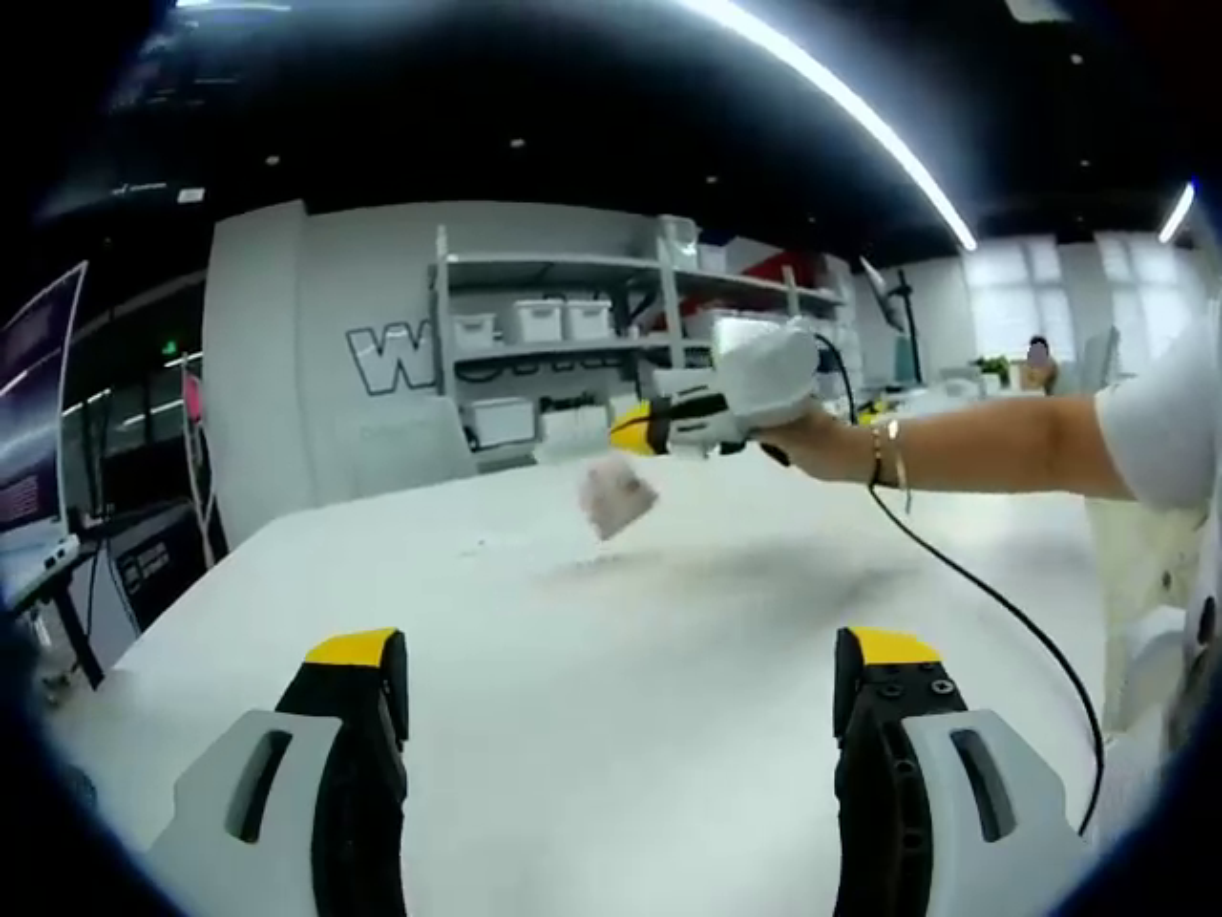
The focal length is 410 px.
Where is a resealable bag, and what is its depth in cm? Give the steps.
Position in the image: (615, 495)
Endpoints: (590, 466), (633, 522)
Size in the image = sqrt((633 - 590)^2 + (522 - 466)^2) = 71 px
Actual size: about 6.9 cm
Distance = focal length * actual size / size in the image = 410 * 6.9 / 71 = 39.8 cm
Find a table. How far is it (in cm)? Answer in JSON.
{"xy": [629, 650], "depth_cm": 25.6}
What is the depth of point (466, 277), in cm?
218.3
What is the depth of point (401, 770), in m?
0.062
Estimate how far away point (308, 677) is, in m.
0.067
